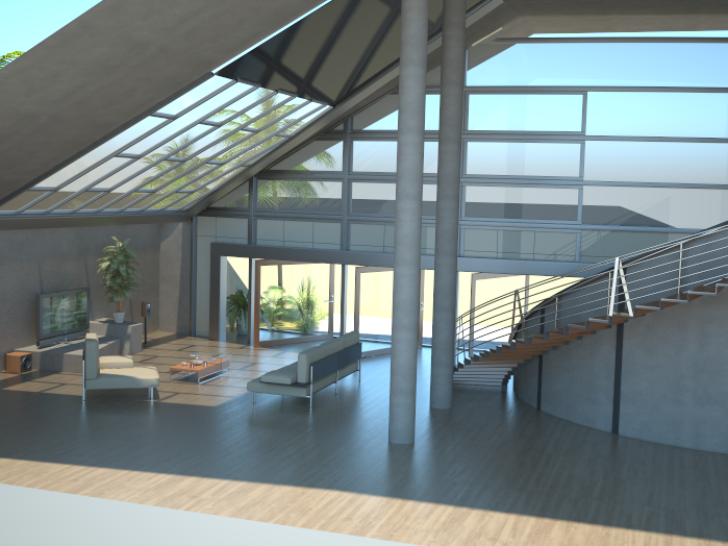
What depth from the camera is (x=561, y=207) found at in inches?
728

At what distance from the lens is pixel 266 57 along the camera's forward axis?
14.0 m

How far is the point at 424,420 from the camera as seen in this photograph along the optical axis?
14.5 m

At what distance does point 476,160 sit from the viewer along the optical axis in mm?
18893

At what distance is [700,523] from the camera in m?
10.2

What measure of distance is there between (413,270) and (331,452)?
9.05ft

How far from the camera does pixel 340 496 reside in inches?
427

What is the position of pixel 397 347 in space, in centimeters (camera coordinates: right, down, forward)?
(47, 105, 1307)

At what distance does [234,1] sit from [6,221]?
257 inches

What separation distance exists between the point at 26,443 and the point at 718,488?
30.0 ft

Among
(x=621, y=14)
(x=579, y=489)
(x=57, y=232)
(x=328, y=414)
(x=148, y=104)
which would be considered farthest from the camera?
(x=57, y=232)

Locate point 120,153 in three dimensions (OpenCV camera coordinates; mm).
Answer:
(-4011, -1965, 15299)

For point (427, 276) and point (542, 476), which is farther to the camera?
point (427, 276)

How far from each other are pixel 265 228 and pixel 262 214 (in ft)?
1.10

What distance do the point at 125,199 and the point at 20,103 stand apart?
6395 millimetres

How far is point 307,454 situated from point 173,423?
2.58m

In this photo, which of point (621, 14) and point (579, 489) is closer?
point (579, 489)

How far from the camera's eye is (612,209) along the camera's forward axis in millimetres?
18251

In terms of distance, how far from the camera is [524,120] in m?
18.5

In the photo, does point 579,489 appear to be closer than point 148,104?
Yes

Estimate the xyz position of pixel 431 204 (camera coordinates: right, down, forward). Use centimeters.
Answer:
(142, -143, 1929)

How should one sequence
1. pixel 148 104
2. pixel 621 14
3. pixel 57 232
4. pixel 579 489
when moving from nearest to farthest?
pixel 579 489 < pixel 148 104 < pixel 621 14 < pixel 57 232

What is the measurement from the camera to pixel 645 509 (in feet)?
34.9
